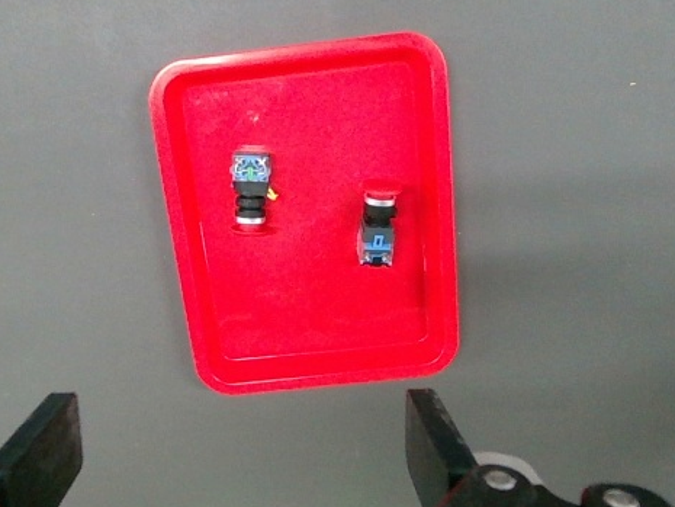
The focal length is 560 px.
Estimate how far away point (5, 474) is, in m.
0.115
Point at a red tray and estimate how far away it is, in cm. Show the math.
Location: (286, 311)
Opposite edges: (293, 47), (333, 383)
Size in the image = sqrt((333 - 293)^2 + (383 - 47)^2) = 338 px
Physical size: about 33.3 cm
Distance from the camera = focal length * physical size / size in the image = 560 * 33.3 / 338 = 55.2 cm
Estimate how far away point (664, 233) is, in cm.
55.5
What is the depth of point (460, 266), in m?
0.566
